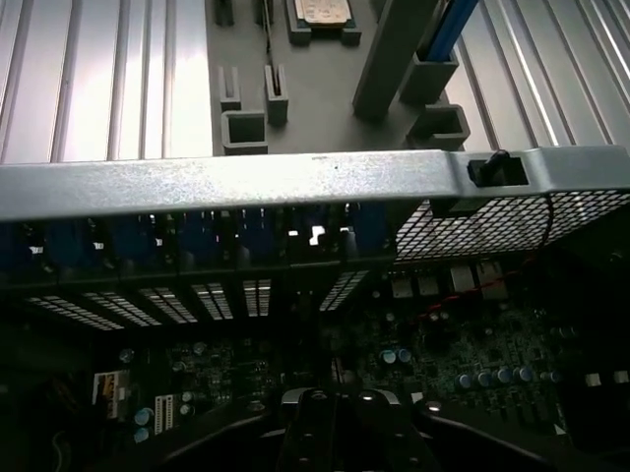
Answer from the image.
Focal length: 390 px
[request] Depth of pixel (56, 78) from the viewer?
[reply] 0.317 m
[request] Please verify whether the lens is less than 0.1 m from pixel (551, 421).
[reply] nope
[request] delta depth pixel (377, 18) vs pixel (226, 339)?
[reply] 0.138 m
[request] How much distance separates the camera from pixel (472, 82)?
[reply] 0.374 m
